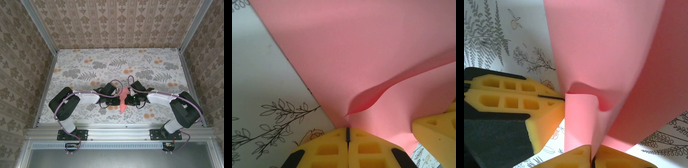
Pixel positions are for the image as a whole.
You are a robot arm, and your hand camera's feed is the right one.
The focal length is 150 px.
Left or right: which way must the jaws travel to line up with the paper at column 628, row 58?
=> right
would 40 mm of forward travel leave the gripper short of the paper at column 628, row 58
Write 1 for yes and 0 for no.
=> 0
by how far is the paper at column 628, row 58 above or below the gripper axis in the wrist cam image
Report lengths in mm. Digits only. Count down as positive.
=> -53
